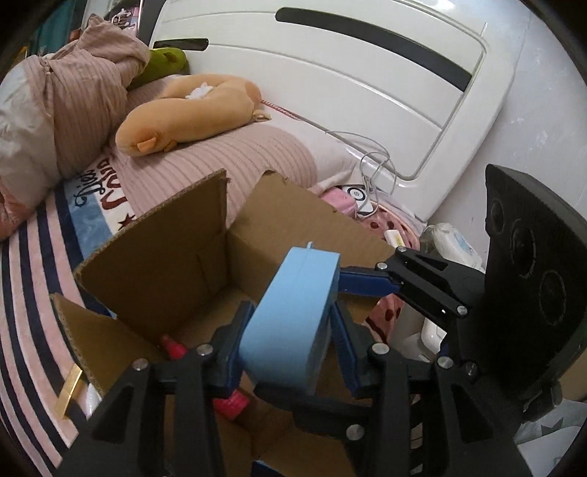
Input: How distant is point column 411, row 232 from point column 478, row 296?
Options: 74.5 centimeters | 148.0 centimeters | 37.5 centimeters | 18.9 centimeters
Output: 37.5 centimeters
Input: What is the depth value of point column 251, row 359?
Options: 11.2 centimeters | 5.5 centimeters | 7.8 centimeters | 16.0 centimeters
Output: 7.8 centimeters
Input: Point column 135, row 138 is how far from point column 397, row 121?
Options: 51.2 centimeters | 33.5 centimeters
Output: 51.2 centimeters
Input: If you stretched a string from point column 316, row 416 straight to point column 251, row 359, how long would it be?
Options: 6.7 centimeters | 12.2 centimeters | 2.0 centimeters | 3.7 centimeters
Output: 3.7 centimeters
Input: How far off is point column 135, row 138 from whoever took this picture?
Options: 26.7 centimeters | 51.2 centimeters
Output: 26.7 centimeters
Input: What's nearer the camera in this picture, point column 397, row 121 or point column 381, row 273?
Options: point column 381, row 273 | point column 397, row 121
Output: point column 381, row 273
